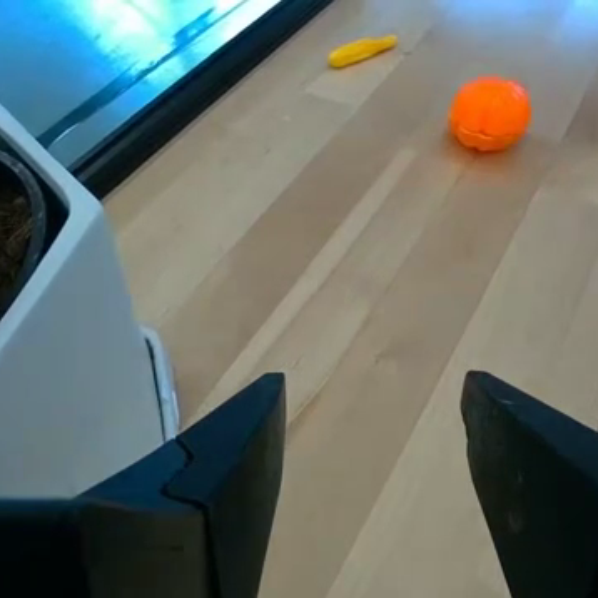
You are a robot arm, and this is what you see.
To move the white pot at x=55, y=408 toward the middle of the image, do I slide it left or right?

right

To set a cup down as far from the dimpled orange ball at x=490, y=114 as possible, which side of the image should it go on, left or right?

left

